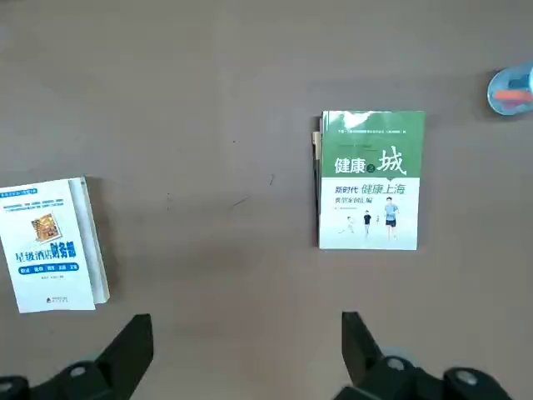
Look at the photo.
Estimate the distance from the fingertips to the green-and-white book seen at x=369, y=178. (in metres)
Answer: 0.447
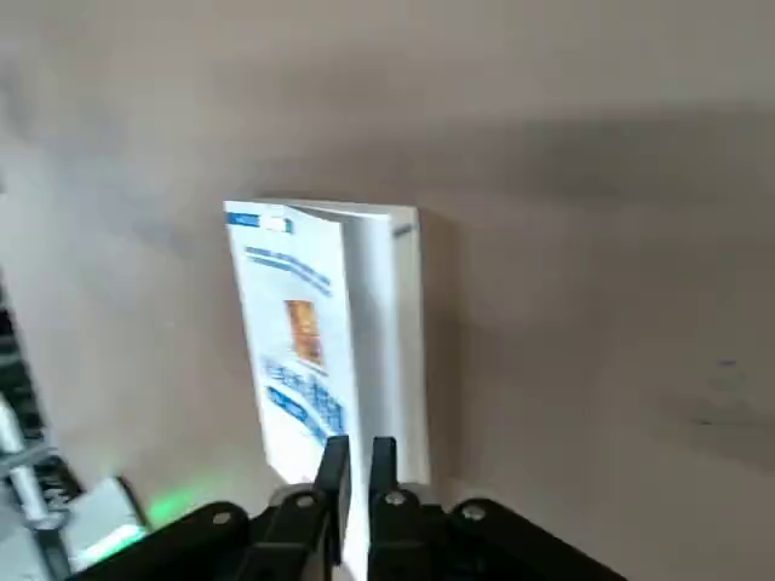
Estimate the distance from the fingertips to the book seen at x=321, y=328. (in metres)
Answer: 0.137
